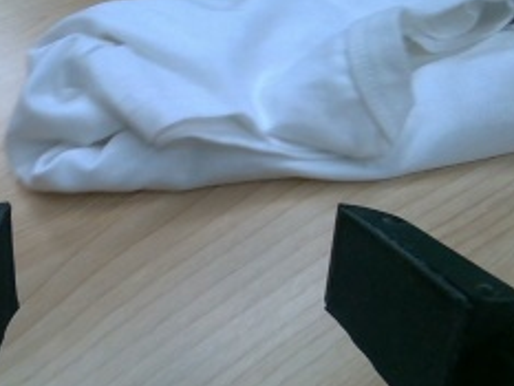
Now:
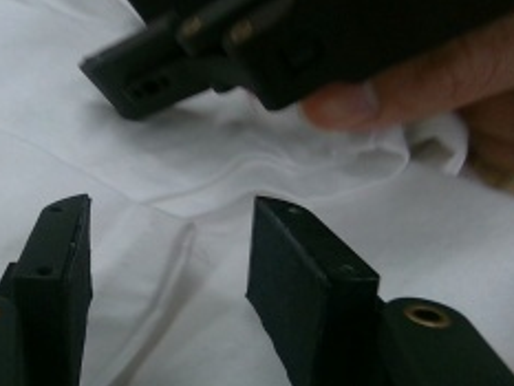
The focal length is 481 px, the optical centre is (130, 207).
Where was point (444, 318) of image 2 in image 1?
on the gripper
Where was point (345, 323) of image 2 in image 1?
on the gripper
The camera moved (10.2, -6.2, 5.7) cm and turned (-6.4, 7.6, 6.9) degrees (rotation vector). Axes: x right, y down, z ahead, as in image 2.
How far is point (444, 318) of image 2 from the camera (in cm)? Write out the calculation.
In image 1: it moves with the camera, so can't triangulate
Depth ≈ 6.5 cm
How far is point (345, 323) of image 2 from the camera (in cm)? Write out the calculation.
In image 1: it moves with the camera, so can't triangulate
Depth ≈ 6.9 cm
